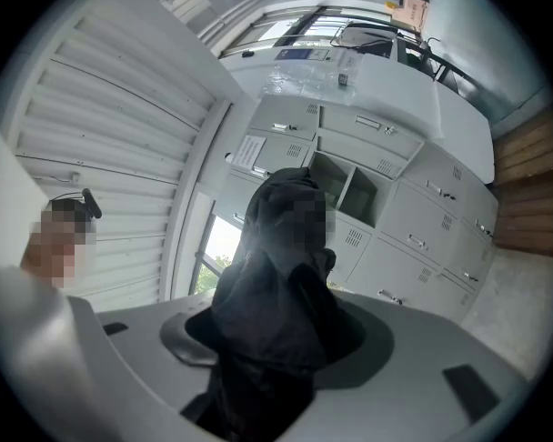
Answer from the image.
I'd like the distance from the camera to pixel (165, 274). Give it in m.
1.62 metres
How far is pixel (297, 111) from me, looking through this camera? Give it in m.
0.68 metres
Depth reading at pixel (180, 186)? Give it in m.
1.47 metres
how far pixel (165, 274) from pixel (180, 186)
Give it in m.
1.31 metres
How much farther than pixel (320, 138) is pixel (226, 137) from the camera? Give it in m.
0.84 metres
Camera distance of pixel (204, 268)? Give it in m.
1.89 metres
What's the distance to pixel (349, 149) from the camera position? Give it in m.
0.54 metres
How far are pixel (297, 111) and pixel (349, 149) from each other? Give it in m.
0.40 metres
